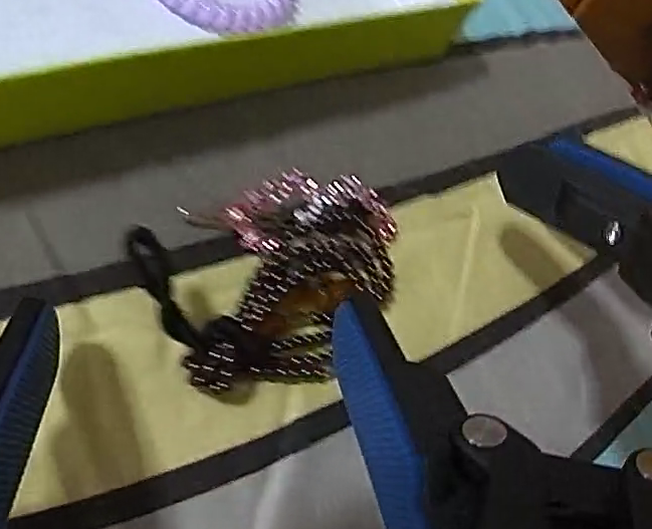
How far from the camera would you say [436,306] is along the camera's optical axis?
7.10 inches

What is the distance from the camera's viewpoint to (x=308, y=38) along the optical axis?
166 mm

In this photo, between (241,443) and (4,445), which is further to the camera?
(241,443)

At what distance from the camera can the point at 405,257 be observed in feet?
0.598

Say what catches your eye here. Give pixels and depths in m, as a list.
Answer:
- lime-green tray (42, 113): 0.134 m

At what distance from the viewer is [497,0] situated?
10.66 inches

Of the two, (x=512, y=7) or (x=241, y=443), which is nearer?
(x=241, y=443)

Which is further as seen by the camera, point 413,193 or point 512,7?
point 512,7

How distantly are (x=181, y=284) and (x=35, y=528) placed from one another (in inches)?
2.69

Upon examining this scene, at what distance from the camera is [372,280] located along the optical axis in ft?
0.555

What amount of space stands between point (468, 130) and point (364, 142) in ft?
0.158

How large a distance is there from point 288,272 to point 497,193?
96 millimetres

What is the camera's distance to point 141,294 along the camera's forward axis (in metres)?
0.143

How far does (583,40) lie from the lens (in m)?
0.291

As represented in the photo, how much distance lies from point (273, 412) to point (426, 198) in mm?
87

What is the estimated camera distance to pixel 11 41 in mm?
150

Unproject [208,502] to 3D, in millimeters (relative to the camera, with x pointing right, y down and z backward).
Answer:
(-24, 55, -131)

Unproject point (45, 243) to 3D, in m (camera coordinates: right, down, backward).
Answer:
(-0.066, -0.004, -0.137)
